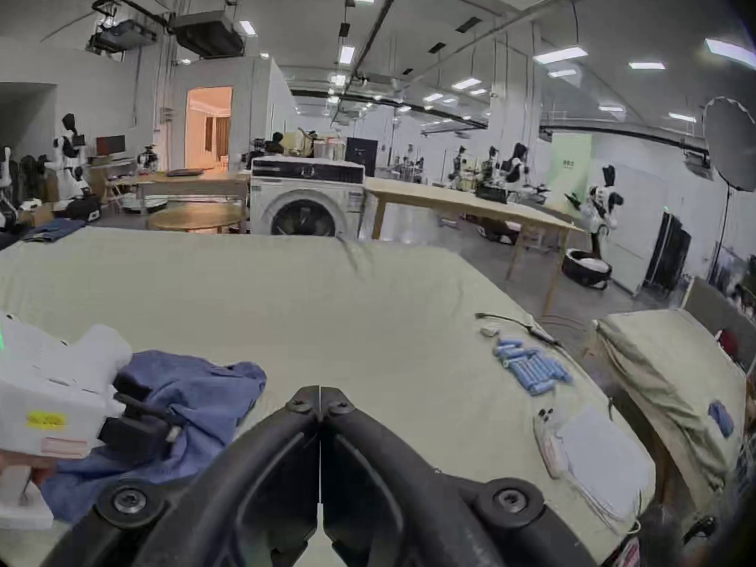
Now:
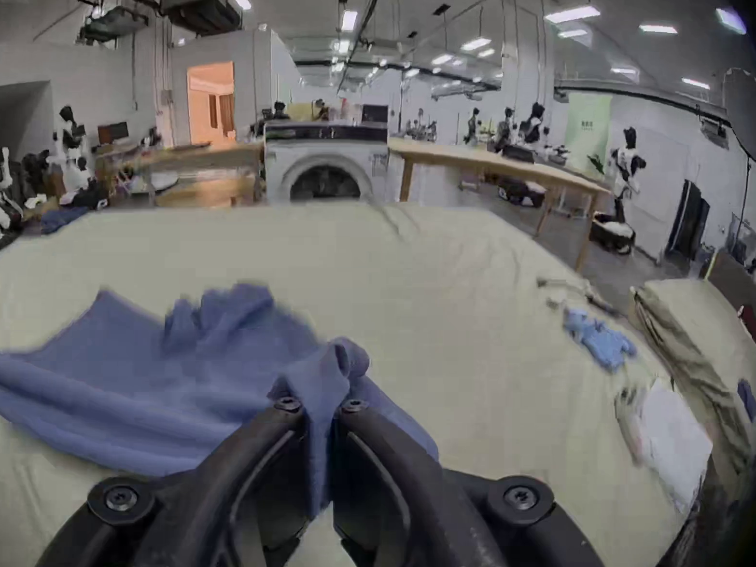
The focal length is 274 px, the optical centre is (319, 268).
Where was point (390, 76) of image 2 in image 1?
[383, 111]
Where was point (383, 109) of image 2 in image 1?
[373, 144]
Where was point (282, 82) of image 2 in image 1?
[277, 111]
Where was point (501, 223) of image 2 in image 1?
[456, 261]
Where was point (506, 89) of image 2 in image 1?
[493, 128]
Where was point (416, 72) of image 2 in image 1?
[408, 108]
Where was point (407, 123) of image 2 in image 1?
[396, 158]
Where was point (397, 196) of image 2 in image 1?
[369, 233]
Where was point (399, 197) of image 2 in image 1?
[371, 234]
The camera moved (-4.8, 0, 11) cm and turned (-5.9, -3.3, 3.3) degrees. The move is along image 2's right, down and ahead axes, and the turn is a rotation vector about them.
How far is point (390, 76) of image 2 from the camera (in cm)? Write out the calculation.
Same point in image 1: (383, 111)
Lens distortion: too large to triangulate
Depth by eye ≈ 587.1 cm
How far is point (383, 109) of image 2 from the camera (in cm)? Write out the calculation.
Same point in image 1: (373, 144)
Lens distortion: too large to triangulate
Depth by eye ≈ 634.8 cm
